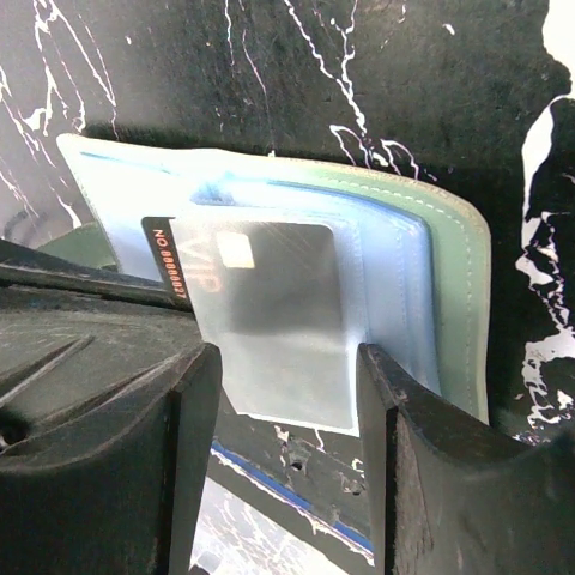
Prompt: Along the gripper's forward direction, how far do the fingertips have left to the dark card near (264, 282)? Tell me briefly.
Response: The gripper's remaining advance to be level with the dark card near (264, 282) is 1.2cm.

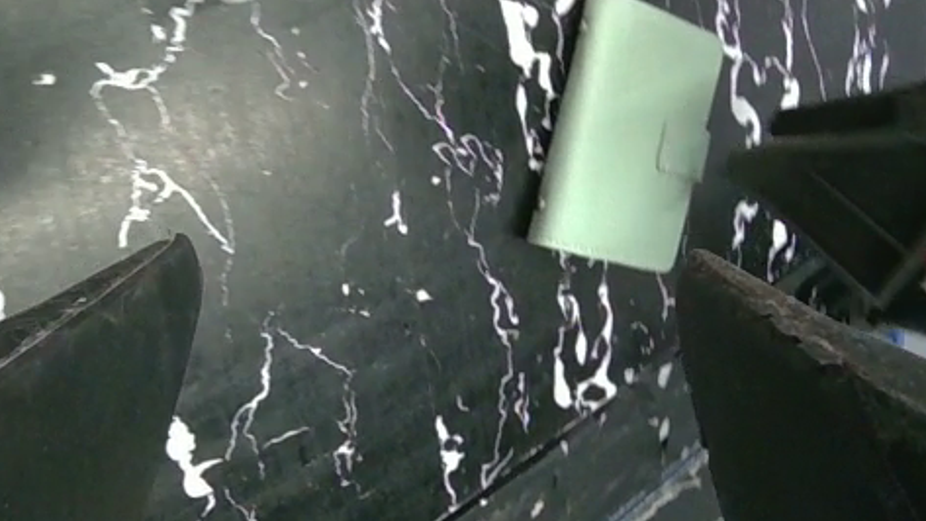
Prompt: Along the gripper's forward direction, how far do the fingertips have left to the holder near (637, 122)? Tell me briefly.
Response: The gripper's remaining advance to be level with the holder near (637, 122) is 15.0cm.

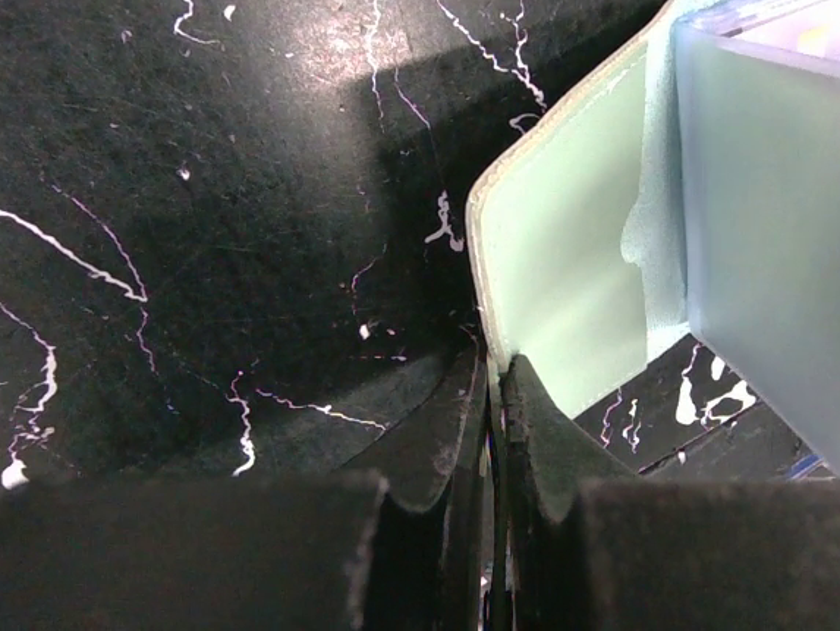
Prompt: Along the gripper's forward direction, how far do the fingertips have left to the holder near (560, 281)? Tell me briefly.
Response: The gripper's remaining advance to be level with the holder near (560, 281) is 1.8cm.

